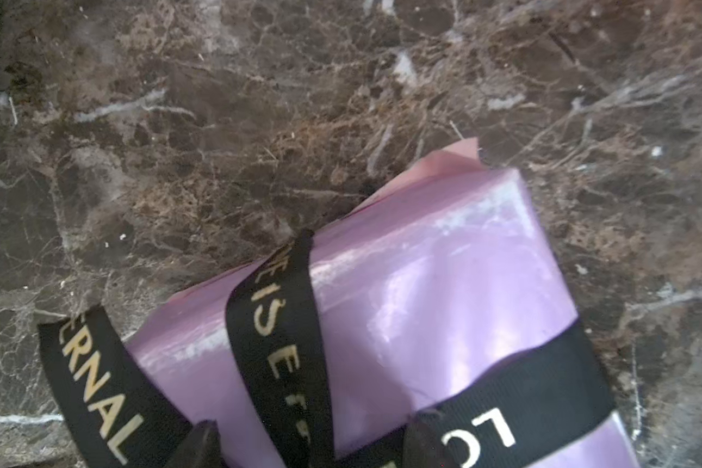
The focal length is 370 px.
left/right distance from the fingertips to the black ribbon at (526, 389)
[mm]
Right 56 mm.

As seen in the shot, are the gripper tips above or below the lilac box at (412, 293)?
Below.

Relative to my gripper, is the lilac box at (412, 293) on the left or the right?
Right.

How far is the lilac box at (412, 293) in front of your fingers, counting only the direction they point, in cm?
1.5 cm.

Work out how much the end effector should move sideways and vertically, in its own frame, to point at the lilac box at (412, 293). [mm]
Right 26 mm, then up 33 mm.

